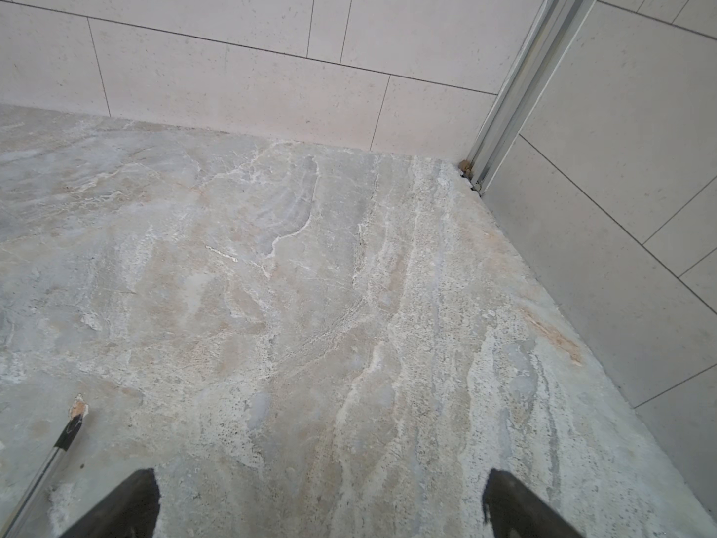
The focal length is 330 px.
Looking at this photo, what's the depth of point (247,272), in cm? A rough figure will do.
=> About 23 cm
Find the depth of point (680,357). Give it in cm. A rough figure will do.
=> About 26 cm
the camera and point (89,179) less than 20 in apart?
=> Yes
